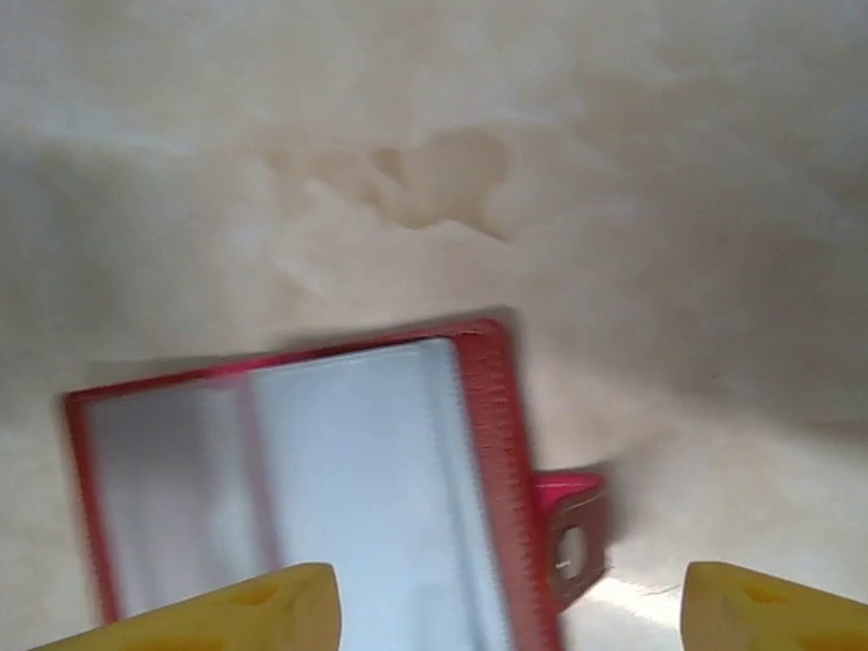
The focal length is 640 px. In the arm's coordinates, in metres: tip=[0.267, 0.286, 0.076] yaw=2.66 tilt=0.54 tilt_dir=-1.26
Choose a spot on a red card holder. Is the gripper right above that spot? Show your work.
Red card holder: at (547, 517)
Spot straight below the gripper: (616, 478)
Gap right in the picture ≈ -0.016 m
Gap up in the picture ≈ -0.011 m
Picture right, in the arm's axes = (cos(yaw), sin(yaw)) = (cos(2.66), sin(2.66)) = (-0.886, 0.463)
Picture up, in the arm's axes = (-sin(yaw), cos(yaw)) = (-0.463, -0.886)
Move = gap right * picture right + gap up * picture up = -0.016 * (-0.886, 0.463) + (-0.011) * (-0.463, -0.886) = (0.019, 0.002) m
Goal = tip + move = (0.267, 0.286) + (0.019, 0.002) = (0.286, 0.288) m
Length of the move = sqrt(0.019^2 + 0.002^2) = 0.019 m
Lined up (within 0.02 m)? 0.019 < 0.02, so yes
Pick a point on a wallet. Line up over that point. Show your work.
Wallet: at (370, 458)
Spot straight below the gripper: (616, 478)
Gap right in the picture ≈ -0.065 m
Gap up in the picture ≈ 0.001 m
Picture right, in the arm's axes = (cos(yaw), sin(yaw)) = (cos(2.66), sin(2.66)) = (-0.886, 0.463)
Picture up, in the arm's axes = (-sin(yaw), cos(yaw)) = (-0.463, -0.886)
Move = gap right * picture right + gap up * picture up = -0.065 * (-0.886, 0.463) + 0.001 * (-0.463, -0.886) = (0.057, -0.031) m
Goal = tip + move = (0.267, 0.286) + (0.057, -0.031) = (0.324, 0.255) m
Length of the move = sqrt(0.057^2 + (-0.031)^2) = 0.065 m
Lined up to begin with (within 0.02 m)? 0.065 >= 0.02, so no
